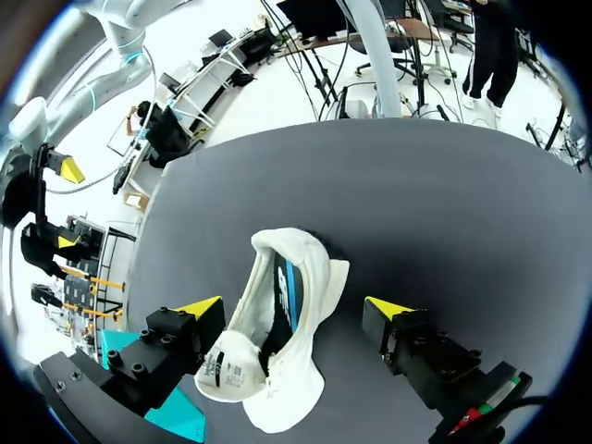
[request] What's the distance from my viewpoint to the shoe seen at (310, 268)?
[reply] Approximately 17.2 cm
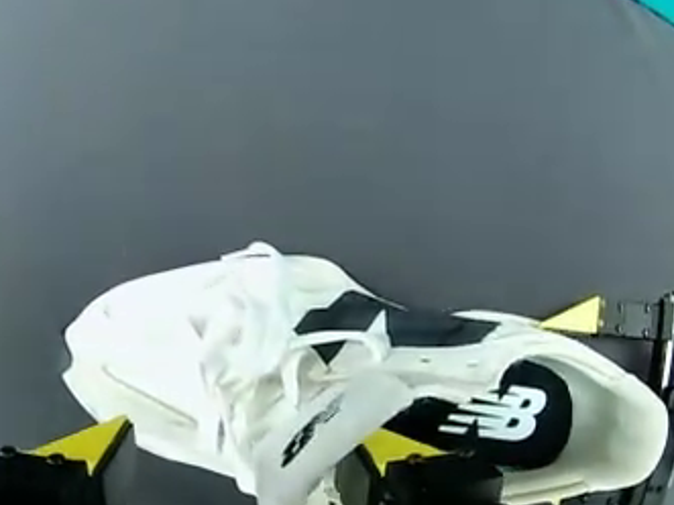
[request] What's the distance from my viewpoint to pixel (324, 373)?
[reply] Approximately 16.1 cm
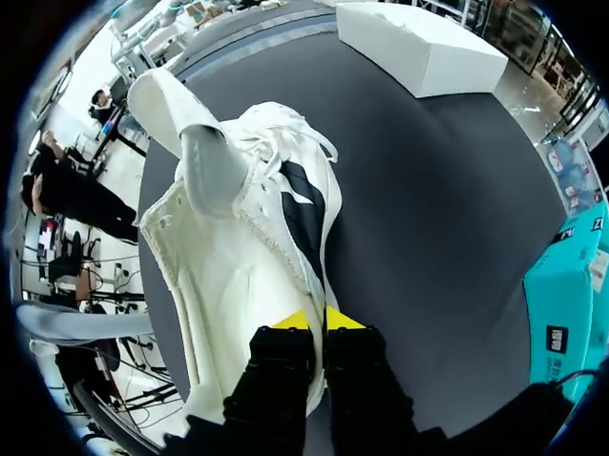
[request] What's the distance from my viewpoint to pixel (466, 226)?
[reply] Approximately 22.0 cm
